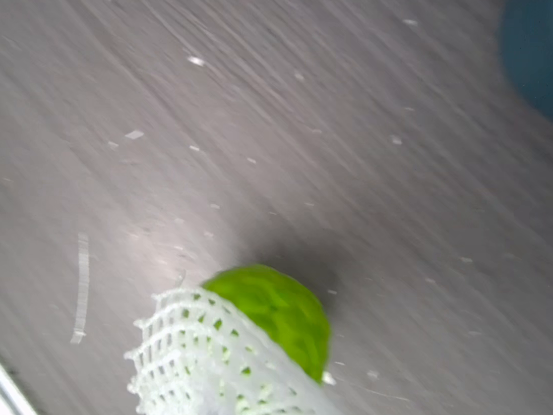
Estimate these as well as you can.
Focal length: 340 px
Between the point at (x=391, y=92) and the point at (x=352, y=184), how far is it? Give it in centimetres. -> roughly 4.7 cm
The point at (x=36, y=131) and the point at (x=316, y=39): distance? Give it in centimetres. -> roughly 19.7 cm
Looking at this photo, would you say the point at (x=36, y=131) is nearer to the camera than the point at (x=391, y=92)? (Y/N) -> N
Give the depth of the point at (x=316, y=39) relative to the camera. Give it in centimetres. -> roughly 19.9 cm
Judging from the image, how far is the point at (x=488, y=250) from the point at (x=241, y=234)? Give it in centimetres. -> roughly 12.9 cm
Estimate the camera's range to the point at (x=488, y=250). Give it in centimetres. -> roughly 19.0 cm
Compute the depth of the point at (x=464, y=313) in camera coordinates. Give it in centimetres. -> roughly 19.2 cm
